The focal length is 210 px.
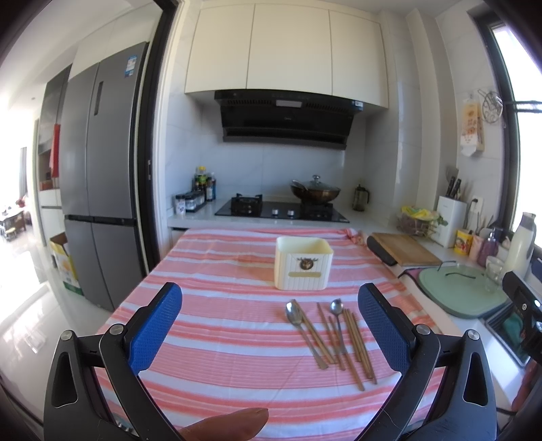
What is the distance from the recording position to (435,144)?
81.3cm

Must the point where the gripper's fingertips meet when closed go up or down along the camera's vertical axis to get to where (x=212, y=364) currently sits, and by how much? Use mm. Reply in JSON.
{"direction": "down", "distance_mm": 232}

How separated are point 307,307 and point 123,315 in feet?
1.599

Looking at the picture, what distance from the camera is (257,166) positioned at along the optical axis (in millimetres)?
1498

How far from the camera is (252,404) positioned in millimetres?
248

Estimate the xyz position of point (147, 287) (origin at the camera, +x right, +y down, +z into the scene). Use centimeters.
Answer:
(-36.4, 18.9, 53.3)

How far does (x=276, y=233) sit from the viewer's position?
99.4 cm

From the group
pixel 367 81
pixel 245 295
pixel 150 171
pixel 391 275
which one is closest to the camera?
pixel 245 295

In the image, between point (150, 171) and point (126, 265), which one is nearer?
point (150, 171)

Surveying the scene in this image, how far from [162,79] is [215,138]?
708mm

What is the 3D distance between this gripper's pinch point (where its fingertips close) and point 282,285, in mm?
480

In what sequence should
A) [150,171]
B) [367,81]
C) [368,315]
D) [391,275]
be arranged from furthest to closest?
1. [367,81]
2. [150,171]
3. [391,275]
4. [368,315]

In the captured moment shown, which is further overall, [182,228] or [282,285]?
[182,228]

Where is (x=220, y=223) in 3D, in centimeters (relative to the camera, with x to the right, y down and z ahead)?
(-23.6, -0.4, 100.7)

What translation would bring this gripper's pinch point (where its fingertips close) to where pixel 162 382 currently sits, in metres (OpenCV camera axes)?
(-0.192, 0.250, 0.130)

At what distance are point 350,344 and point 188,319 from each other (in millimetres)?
380

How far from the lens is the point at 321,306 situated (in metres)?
0.522

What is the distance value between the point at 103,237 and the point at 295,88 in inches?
57.26

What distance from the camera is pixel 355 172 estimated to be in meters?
1.477

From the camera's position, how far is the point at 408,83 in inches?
32.65

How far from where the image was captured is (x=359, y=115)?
1314 millimetres

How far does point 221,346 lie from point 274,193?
4.206 feet

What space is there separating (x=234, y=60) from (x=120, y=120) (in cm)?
73.2

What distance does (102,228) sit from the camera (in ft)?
3.256

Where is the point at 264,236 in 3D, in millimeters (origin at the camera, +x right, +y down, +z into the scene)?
(-19, 57, 969)

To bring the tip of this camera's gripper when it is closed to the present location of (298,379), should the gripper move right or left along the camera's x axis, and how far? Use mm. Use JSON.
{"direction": "right", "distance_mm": 54}

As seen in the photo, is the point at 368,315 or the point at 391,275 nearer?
the point at 368,315
